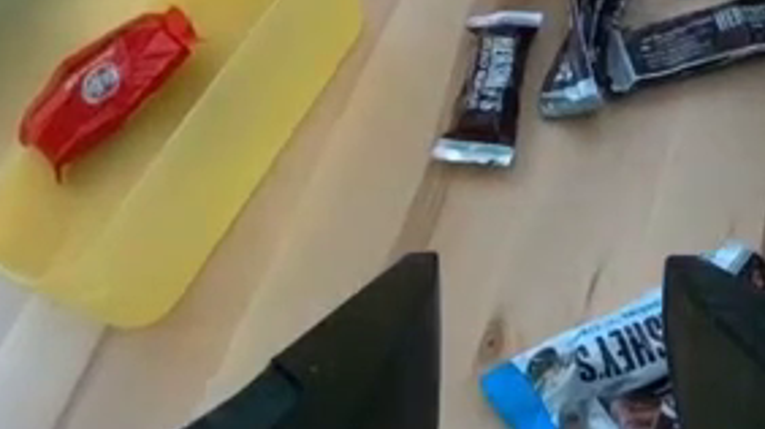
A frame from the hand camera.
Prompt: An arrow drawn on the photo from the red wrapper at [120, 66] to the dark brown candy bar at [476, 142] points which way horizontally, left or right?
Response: right

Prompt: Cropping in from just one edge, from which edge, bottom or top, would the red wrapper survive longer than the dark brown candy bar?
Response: bottom

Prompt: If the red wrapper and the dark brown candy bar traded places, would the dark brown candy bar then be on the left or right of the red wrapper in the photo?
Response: left

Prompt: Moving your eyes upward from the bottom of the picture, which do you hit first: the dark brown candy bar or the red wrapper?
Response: the dark brown candy bar

